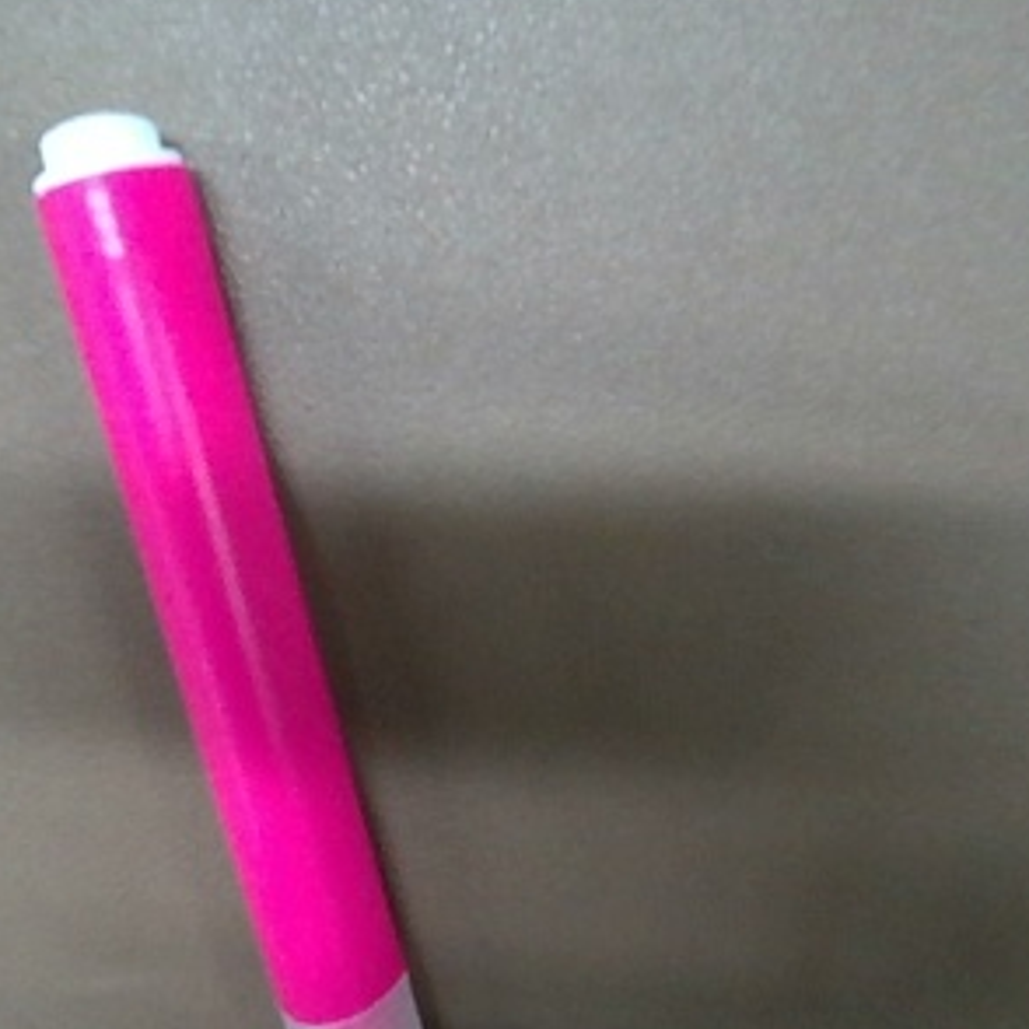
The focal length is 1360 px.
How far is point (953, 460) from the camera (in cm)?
14.5
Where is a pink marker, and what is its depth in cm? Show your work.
Position in the image: (250, 729)
Edge pixels: (190, 718), (328, 677)
Size in the image = √((328 − 190)² + (718 − 677)²) = 144 px
Real size ≈ 1.5 cm
Depth = focal length × real size ÷ size in the image = 1360 × 1.5 ÷ 144 = 14.2 cm
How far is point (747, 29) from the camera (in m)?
0.136
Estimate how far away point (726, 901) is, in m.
0.157
